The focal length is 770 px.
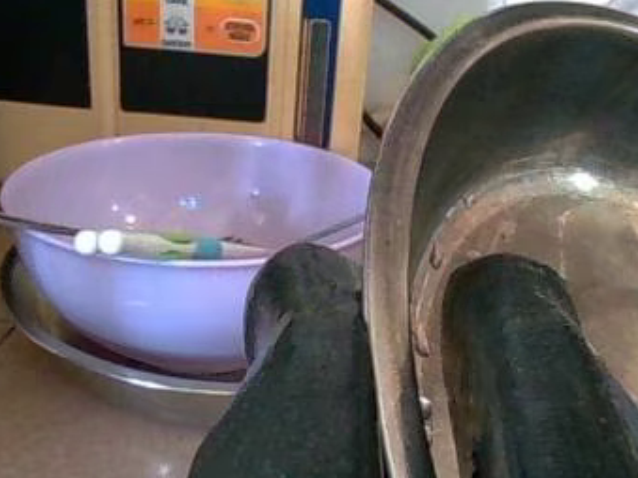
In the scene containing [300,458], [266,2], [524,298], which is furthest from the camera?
[266,2]

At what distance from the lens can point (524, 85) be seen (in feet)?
0.479

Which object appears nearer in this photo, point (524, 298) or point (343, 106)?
point (524, 298)

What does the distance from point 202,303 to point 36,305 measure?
76 mm

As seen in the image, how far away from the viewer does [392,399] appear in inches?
2.85

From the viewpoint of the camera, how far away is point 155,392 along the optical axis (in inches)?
9.59

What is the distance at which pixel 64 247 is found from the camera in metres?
0.240

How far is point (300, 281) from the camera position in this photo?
89 millimetres

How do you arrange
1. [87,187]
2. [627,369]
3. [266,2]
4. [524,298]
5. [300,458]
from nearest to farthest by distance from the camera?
[300,458] < [524,298] < [627,369] < [87,187] < [266,2]

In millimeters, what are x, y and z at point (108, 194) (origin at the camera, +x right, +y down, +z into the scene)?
(-86, -18, 317)

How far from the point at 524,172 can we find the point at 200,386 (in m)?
0.126

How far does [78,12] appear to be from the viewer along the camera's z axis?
1.183ft

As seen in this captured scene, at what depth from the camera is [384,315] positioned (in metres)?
0.079

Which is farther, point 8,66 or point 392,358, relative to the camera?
point 8,66

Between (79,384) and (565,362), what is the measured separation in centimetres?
24.3

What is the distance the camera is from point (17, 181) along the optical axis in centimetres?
28.7

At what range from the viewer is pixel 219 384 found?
0.239 metres

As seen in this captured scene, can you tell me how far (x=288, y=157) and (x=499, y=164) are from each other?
0.200 m

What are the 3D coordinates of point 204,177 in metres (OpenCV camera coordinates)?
(-0.051, -0.027, 0.341)

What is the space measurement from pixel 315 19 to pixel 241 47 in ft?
0.123

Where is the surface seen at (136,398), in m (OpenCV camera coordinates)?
(-0.061, 0.053, 0.255)

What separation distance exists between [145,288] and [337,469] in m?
0.180

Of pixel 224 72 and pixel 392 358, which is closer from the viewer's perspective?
pixel 392 358
